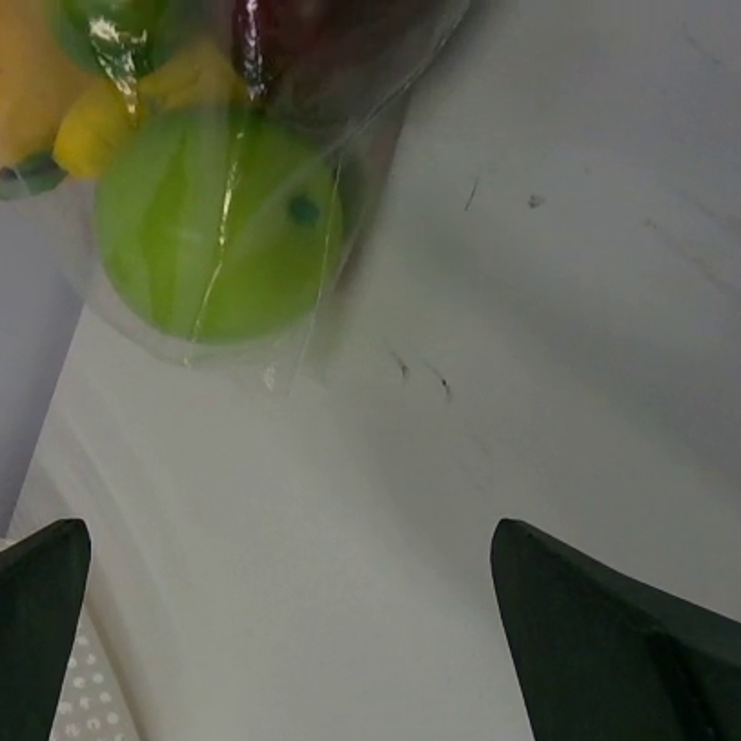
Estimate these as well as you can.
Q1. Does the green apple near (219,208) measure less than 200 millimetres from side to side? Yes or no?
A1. Yes.

